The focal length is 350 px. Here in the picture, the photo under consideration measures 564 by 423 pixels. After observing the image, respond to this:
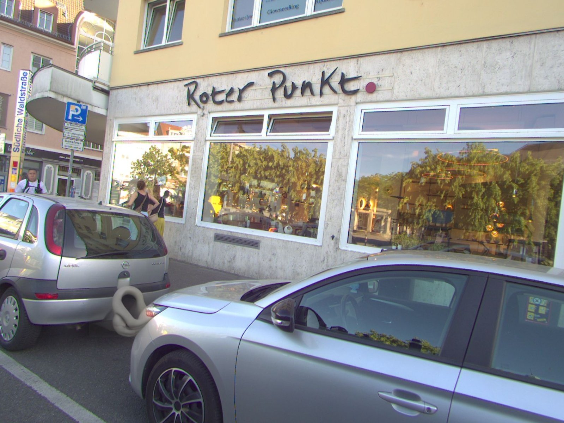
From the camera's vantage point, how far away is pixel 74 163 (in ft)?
81.6

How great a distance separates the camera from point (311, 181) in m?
13.2

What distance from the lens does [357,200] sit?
6.84 m

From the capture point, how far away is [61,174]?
24.8m

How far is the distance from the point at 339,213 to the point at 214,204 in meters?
3.51

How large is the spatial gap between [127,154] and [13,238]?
7357 millimetres

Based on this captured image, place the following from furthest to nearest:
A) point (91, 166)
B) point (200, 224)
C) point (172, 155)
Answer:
point (91, 166)
point (172, 155)
point (200, 224)

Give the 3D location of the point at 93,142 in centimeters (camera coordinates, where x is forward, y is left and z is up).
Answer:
(1590, 860, 305)

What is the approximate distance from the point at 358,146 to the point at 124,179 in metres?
6.86

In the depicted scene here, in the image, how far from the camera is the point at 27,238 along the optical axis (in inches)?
129

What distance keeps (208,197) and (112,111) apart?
14.2 ft

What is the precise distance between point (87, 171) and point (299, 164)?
19882 millimetres

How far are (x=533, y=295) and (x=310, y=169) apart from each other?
38.1 feet

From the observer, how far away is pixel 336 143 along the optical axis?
6.57 meters

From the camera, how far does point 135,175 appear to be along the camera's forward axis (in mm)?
10864

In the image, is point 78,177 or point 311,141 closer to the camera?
point 311,141

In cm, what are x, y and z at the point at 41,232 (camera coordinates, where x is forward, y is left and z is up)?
(320, 223, -19)

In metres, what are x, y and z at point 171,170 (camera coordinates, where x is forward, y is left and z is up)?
(15.30, 4.88, 1.75)

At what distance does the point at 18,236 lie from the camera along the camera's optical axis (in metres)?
3.45

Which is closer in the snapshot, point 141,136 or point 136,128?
point 141,136

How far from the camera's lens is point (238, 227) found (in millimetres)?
7633

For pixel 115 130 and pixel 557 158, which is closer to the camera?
pixel 557 158

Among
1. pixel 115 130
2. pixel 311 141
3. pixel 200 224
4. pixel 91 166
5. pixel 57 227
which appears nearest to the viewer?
pixel 57 227
